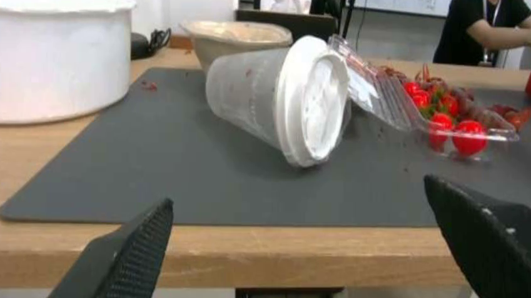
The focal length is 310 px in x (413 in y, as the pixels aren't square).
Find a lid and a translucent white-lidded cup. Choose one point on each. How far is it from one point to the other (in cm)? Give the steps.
Lid: pixel (312, 94), depth ≈ 25.8 cm
Translucent white-lidded cup: pixel (283, 94), depth ≈ 24.3 cm
Offset in the image plane ≈ 2.6 cm
Depth offset = 25.8 − 24.3 = 1.5 cm
Straight-line distance = √(offset in the image plane² + depth offset²) = √(2.6² + 1.5²) = 3.0 cm
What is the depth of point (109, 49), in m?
0.361
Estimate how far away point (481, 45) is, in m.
1.815
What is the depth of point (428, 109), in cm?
38.5
